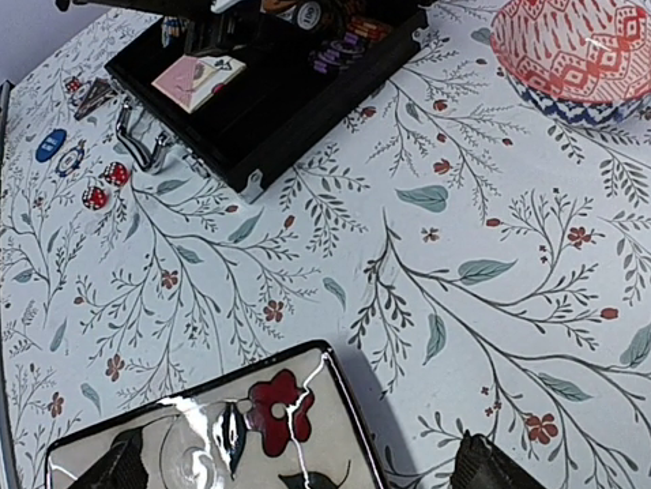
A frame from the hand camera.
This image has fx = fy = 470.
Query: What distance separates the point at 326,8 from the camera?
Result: 32.8cm.
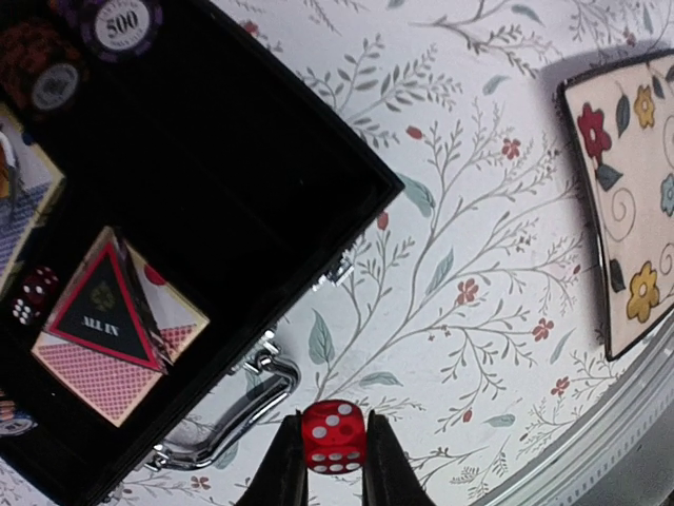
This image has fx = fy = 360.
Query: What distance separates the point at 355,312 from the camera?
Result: 19.0cm.
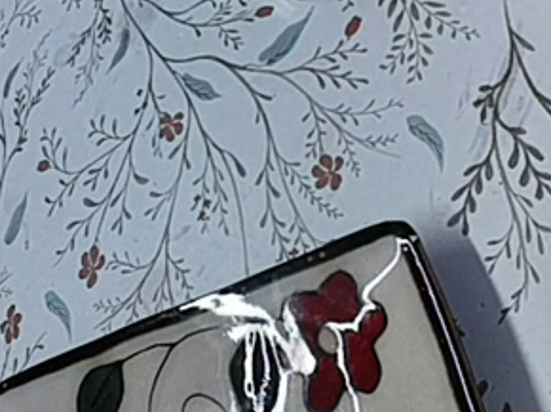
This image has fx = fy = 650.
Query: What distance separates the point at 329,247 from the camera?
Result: 20.5cm.
